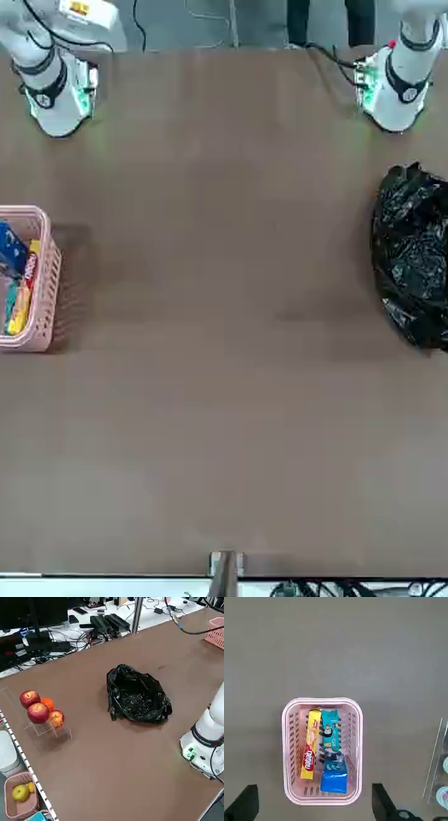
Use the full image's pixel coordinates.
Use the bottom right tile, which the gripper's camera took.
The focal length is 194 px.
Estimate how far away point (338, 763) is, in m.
0.530
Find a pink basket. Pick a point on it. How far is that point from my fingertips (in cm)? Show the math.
Where the fingertips would meet: at (316, 785), depth ~ 15.6 cm
Pink basket: at (292, 747), depth ~ 52.9 cm
Ahead = object depth - fingertip depth = 52.9 - 15.6 = 37.3 cm
Right of the fingertips ~ -8.8 cm
Down from the fingertips ~ 2.7 cm
Straight-line distance = sqrt(ahead**2 + right**2 + down**2) = sqrt(37.3**2 + (-8.8)**2 + 2.7**2) = 38.4 cm
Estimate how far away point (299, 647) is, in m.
0.606
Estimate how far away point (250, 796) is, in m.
0.128
